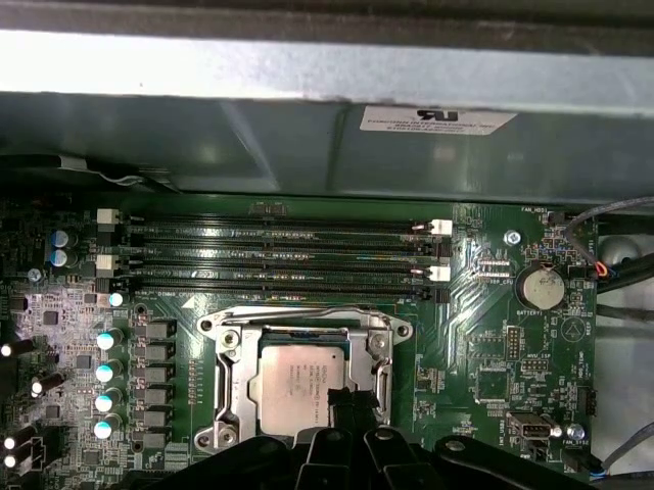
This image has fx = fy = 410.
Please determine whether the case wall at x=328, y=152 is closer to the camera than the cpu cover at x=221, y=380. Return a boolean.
True

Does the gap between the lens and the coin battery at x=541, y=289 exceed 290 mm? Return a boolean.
False

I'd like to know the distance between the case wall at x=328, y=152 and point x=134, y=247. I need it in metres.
That's roughly 0.117 m.

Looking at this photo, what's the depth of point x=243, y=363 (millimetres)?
I'd estimate 187 mm.

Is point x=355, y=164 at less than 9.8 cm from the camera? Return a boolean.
False

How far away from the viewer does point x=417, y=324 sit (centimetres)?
Close to 19.6 cm.

